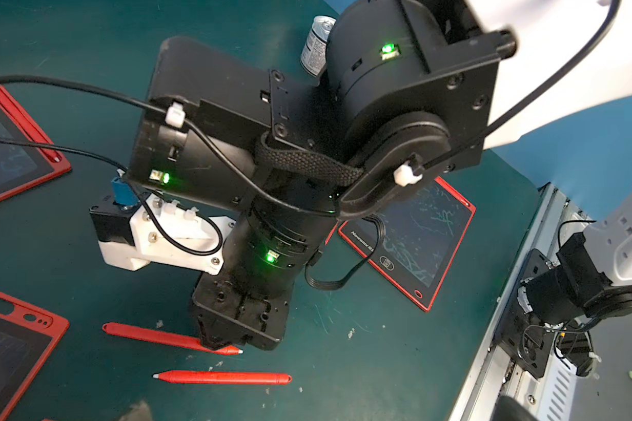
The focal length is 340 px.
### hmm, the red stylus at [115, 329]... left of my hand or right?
left

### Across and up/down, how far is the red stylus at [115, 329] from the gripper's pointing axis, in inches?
left by 6.7, then down by 4.8

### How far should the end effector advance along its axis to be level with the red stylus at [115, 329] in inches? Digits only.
5.9

